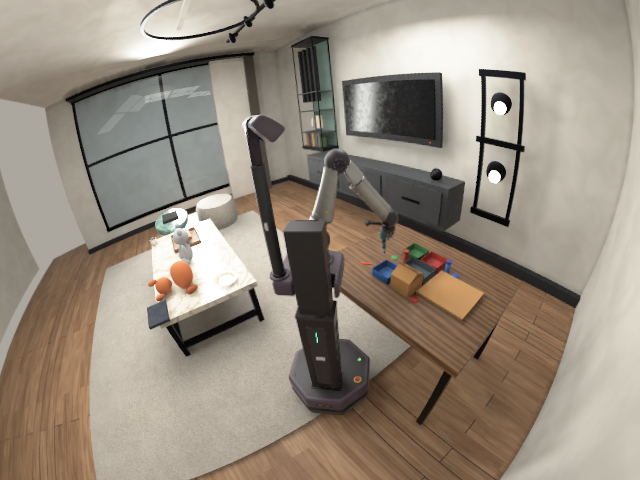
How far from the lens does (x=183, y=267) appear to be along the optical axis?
74.10 inches

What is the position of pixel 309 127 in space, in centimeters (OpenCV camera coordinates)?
(-20.7, -222.3, 475.8)

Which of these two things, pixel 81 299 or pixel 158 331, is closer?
pixel 158 331

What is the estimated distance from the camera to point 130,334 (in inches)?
81.59

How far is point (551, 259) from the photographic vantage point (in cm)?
193.8

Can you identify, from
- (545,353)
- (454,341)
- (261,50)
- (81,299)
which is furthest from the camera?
(261,50)

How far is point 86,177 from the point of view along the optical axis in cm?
341.8

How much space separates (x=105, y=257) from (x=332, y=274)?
4.844 metres

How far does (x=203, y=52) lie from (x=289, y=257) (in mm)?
4911

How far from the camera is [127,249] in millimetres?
3837

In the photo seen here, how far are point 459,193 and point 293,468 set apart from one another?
2.704 meters

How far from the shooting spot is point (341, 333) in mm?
2039

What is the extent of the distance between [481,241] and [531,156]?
1201mm

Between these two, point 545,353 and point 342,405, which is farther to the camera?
point 545,353

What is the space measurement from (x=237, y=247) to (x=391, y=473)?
3.157 meters

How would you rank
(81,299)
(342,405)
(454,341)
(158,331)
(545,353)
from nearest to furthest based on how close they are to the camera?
(454,341) → (342,405) → (545,353) → (158,331) → (81,299)

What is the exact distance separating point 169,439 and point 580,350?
2.910m

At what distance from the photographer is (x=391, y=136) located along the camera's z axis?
9.996 ft

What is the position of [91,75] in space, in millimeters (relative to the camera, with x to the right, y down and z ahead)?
(-3656, -2632, 2331)

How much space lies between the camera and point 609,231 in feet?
4.215

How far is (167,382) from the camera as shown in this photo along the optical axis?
162.9cm

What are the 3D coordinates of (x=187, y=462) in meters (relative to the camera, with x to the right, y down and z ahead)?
(-0.863, 1.449, 1.070)

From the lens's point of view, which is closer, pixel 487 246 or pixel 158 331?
pixel 158 331
